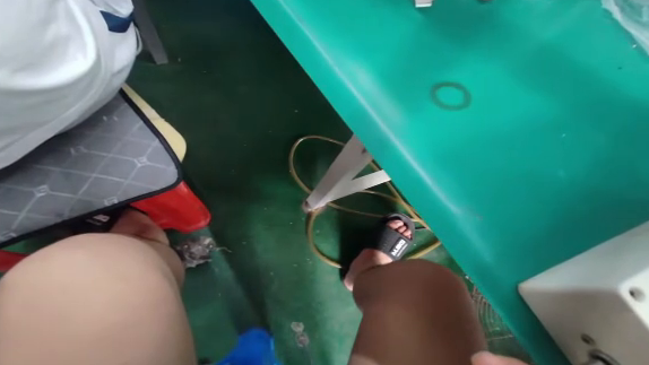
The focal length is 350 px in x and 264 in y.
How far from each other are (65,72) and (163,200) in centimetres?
46.2

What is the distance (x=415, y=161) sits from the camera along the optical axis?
0.211 meters

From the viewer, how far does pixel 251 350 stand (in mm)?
709

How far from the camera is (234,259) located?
0.932 m

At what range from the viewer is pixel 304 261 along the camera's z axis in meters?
0.951

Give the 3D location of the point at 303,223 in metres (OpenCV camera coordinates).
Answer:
(-0.057, 0.152, 0.994)

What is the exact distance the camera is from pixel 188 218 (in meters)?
0.888

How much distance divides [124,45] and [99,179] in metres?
0.217

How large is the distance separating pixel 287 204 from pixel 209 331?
0.447 metres

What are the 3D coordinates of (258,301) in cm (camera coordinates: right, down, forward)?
(-16.1, 39.2, 89.4)

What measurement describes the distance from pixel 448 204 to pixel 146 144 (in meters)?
0.415

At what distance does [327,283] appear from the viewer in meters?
0.940

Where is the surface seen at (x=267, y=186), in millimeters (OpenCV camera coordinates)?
(-161, 16, 1037)

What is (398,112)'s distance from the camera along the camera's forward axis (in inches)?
8.86

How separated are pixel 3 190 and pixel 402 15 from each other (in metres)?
0.488

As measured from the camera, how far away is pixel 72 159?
44.2 cm

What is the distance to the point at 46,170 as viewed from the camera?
1.420 feet
